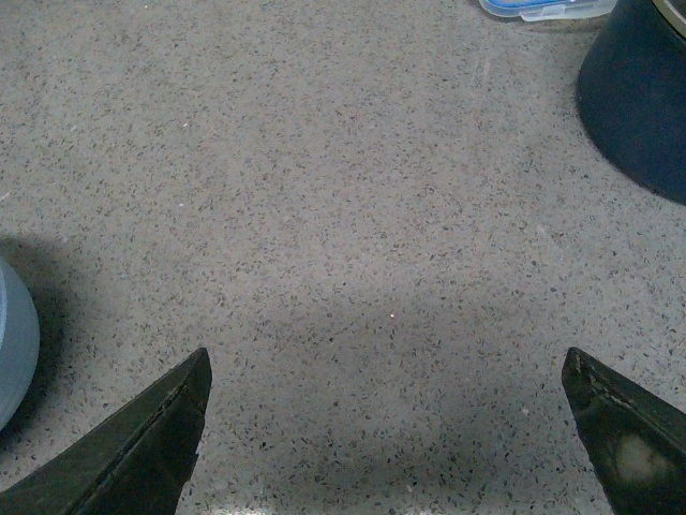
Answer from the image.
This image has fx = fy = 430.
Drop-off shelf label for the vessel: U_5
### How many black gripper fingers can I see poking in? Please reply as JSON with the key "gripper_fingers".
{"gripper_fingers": 2}

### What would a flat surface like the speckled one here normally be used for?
It is normally used for setting things down and working on.

### Give the two-axis move, ignoring depth, that centers the gripper on the dark blue round vessel at [642, 97].
Right: 15.0 cm / up: 3.4 cm.

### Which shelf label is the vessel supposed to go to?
U_5

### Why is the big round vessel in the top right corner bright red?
It isn't red; it's dark blue.

